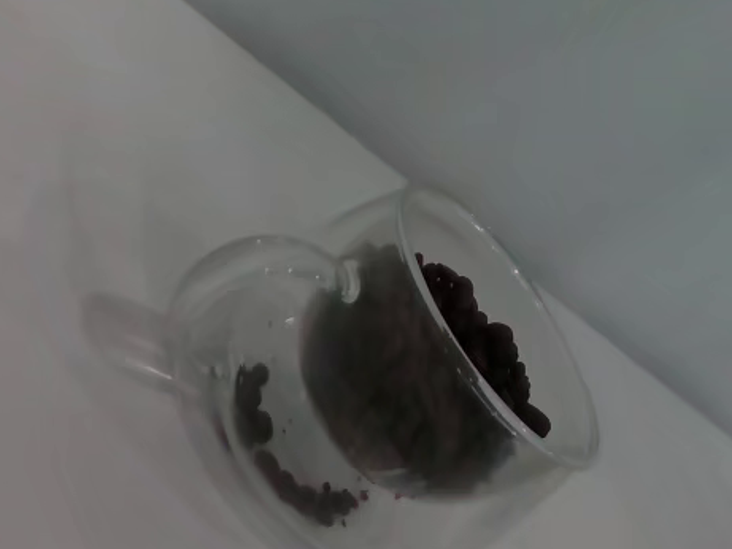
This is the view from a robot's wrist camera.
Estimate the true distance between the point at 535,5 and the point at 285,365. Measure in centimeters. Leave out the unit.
26.2
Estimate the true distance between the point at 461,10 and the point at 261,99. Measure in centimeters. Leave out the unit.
10.9
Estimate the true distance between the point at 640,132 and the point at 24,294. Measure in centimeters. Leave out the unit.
38.6
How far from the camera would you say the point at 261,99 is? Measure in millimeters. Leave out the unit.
428
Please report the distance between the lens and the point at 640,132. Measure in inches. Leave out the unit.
21.0
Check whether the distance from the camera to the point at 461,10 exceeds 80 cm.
nope
